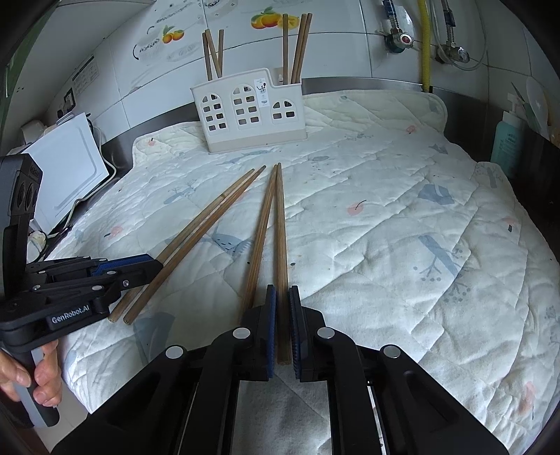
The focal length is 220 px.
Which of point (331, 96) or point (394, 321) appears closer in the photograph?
point (394, 321)

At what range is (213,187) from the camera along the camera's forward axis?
25.9cm

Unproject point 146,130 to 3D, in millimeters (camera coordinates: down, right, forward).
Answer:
(-300, -370, 460)

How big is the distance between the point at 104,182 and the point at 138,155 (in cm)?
16.5

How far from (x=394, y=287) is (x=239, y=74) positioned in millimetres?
359

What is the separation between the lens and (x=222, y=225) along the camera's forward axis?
194 millimetres

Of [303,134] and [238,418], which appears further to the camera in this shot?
[303,134]

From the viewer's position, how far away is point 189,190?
26.8 cm

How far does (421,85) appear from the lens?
0.947ft

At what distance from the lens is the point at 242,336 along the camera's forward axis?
2.94 inches

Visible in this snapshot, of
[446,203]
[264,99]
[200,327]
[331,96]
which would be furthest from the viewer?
[331,96]

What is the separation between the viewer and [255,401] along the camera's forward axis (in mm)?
82

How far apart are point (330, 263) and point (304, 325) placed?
0.212 feet

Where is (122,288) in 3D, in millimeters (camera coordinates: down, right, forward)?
(37, -114, 124)

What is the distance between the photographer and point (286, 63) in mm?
250

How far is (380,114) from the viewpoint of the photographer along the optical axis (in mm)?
343

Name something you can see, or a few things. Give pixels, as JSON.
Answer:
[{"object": "white appliance", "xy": [63, 175]}, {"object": "yellow pipe", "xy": [425, 42]}]

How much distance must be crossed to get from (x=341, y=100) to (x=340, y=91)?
0.019m
